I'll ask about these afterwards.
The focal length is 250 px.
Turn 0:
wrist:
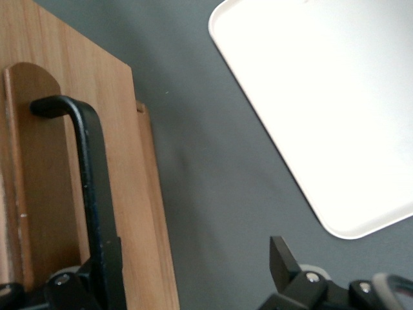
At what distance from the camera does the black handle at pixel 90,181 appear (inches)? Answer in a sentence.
From where the picture was taken, the black handle at pixel 90,181 is about 4.7 inches away.
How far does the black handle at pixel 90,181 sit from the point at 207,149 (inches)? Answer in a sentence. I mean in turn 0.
Going straight from the point at 207,149 to the black handle at pixel 90,181 covers 11.2 inches.
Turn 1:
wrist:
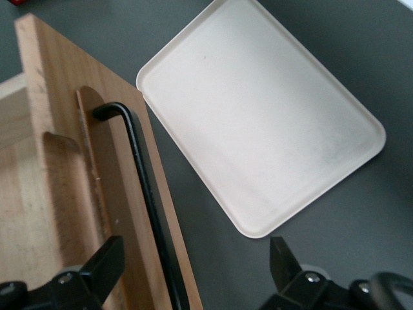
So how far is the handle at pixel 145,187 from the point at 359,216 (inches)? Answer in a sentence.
distance from the handle at pixel 145,187 to the point at 359,216 is roughly 13.4 inches
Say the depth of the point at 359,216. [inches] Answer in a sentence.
From the viewpoint of this photo, the point at 359,216 is 15.1 inches away.
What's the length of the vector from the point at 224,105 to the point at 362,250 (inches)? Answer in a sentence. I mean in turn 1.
Taking depth into account, the point at 224,105 and the point at 362,250 are 12.8 inches apart.
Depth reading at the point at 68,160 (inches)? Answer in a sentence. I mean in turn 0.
In camera coordinates, the point at 68,160 has a depth of 6.4 inches.
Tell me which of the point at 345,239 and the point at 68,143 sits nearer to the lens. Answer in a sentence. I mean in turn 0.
Between the point at 68,143 and the point at 345,239, the nearer to the camera turns out to be the point at 68,143.
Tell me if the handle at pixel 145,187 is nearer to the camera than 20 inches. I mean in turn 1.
Yes.
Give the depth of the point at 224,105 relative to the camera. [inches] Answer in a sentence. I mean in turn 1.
The depth of the point at 224,105 is 18.0 inches.
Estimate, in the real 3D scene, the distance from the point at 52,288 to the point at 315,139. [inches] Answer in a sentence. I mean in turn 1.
Taking depth into account, the point at 52,288 and the point at 315,139 are 15.9 inches apart.
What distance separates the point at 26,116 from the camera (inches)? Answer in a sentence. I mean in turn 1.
The distance between the camera and the point at 26,116 comes out to 11.1 inches.
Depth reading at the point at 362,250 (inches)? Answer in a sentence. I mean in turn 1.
The z-distance from the camera to the point at 362,250 is 14.9 inches.
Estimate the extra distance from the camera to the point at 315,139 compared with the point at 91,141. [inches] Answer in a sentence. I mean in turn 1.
Taking the point at 91,141 as the reference, the point at 315,139 is farther away by 7.3 inches.
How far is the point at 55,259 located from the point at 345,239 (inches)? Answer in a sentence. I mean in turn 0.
Measured in 3D, the distance from the point at 55,259 to the point at 345,239 is 13.7 inches.
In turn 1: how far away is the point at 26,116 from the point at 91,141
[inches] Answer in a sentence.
The 3D distance between the point at 91,141 and the point at 26,116 comes to 4.8 inches.
